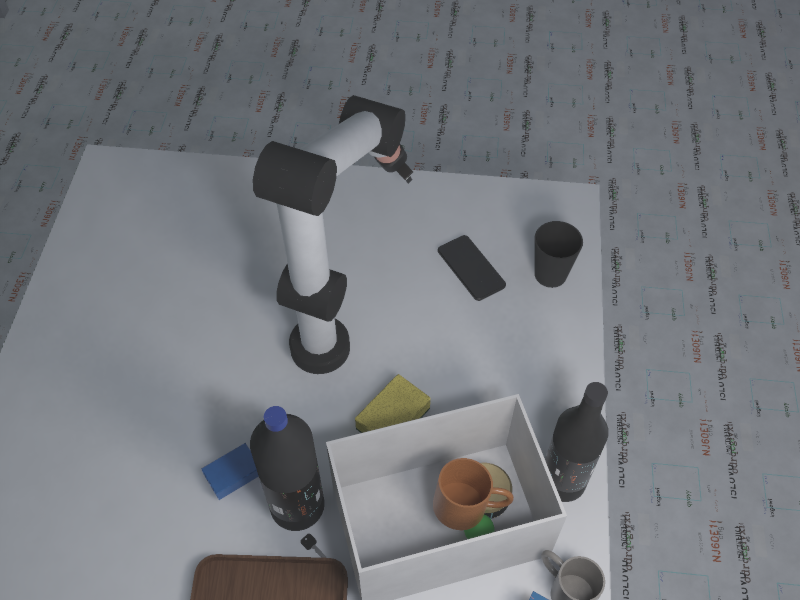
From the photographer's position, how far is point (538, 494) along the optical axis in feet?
4.452

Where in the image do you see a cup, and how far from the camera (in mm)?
(555,245), 1674 mm

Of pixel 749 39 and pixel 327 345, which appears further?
pixel 749 39

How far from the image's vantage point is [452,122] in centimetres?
296.6

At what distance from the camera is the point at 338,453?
134.4 cm

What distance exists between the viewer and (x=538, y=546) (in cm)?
133.1

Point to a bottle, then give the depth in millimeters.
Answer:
(288, 469), 1221 millimeters

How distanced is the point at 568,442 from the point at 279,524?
0.474m

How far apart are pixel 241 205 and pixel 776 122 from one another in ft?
6.562

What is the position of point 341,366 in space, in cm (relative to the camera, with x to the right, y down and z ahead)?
(-10.4, 11.8, 158.1)

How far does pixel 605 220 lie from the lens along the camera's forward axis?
2.729 metres

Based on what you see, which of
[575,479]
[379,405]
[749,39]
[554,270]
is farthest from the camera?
[749,39]

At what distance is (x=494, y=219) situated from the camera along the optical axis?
1.771 m

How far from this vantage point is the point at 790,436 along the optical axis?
2321 mm

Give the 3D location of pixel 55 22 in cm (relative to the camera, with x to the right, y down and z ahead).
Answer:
(-125.4, -101.0, 325.3)

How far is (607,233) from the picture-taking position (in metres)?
2.701

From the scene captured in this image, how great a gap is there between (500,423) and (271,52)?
213.8 cm

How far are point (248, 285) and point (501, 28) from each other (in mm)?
1939

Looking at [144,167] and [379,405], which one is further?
[144,167]
